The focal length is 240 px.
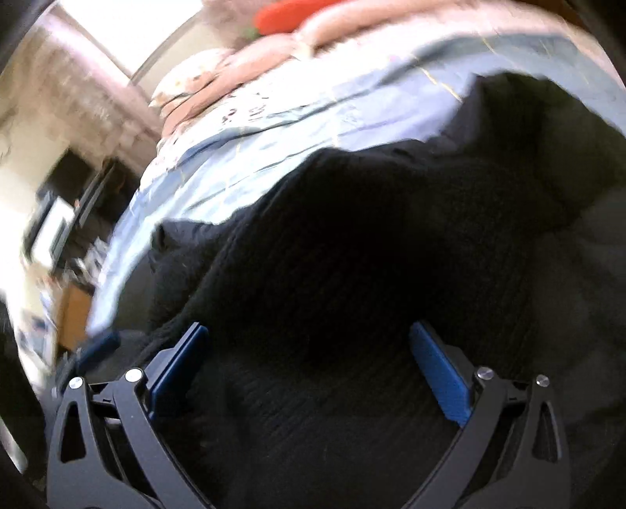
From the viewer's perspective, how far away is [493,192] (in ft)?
0.319

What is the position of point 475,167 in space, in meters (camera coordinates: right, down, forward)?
(0.095, -0.050, 0.106)

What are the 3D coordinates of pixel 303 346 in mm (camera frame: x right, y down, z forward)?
(-3, 42, 106)

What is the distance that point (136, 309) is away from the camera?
205 mm

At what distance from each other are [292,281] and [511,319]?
4.12 inches

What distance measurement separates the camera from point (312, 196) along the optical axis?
4.20 inches

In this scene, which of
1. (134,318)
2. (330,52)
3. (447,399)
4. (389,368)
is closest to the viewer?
(447,399)

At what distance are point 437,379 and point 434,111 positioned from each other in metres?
0.245

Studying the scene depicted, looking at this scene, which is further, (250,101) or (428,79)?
(250,101)

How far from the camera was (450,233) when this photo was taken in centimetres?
10.0

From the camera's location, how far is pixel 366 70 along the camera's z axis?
0.301m

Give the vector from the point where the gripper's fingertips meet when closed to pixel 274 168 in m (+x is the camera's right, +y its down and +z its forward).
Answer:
(-0.042, -0.137, 0.134)

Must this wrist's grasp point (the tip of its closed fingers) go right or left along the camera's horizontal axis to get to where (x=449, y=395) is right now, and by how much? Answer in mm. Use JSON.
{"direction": "right", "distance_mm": 49}

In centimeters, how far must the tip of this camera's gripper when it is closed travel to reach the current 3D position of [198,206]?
26.3

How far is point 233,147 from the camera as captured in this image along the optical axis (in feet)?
1.124

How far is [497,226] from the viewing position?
0.304 ft

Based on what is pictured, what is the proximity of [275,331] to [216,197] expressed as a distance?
24.3 cm

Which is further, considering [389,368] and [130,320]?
[130,320]

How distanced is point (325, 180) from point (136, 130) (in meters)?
1.462

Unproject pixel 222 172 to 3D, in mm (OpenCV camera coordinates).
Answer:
(-127, -121, 321)

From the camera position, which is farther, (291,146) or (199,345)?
(291,146)

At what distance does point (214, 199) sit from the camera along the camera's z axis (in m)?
0.296

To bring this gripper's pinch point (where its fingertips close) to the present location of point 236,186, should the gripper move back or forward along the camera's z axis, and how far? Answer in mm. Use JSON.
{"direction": "forward", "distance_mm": 154}

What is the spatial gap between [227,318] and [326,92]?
355 mm

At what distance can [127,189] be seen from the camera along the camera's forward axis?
1248mm

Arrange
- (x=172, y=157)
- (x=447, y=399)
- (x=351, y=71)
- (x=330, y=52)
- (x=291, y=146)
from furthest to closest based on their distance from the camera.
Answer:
(x=172, y=157) → (x=330, y=52) → (x=351, y=71) → (x=291, y=146) → (x=447, y=399)

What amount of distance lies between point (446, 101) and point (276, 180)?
8.41 inches
